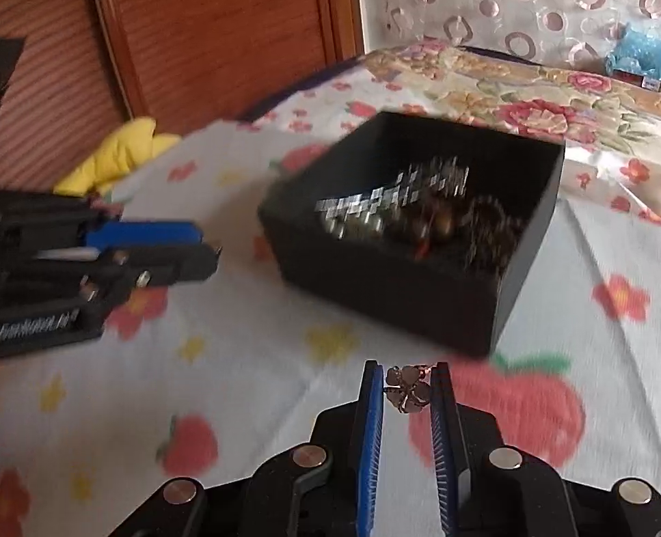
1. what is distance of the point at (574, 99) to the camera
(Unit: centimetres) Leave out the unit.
94.7
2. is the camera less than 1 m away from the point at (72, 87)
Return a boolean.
true
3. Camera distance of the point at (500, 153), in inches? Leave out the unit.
9.3
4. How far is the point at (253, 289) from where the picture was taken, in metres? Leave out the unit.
0.251
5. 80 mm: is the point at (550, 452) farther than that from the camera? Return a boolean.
true
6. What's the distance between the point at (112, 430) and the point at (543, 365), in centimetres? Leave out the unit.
22.5
